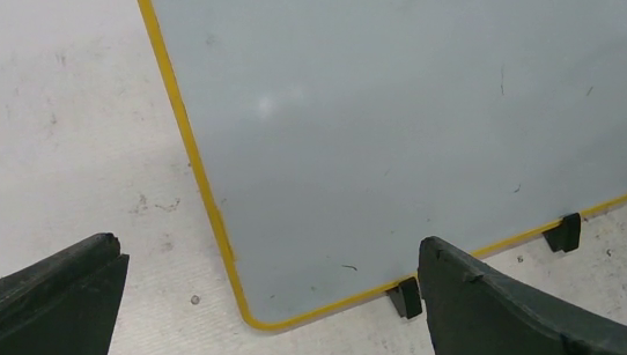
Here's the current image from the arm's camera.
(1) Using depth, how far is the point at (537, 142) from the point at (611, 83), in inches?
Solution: 2.4 in
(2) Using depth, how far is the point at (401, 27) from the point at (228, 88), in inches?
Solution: 3.8 in
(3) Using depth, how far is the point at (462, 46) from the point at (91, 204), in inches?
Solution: 11.5 in
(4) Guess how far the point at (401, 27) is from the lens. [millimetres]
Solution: 269 mm
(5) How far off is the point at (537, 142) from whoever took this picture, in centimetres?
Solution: 34.6 cm
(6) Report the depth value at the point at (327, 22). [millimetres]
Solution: 254 mm
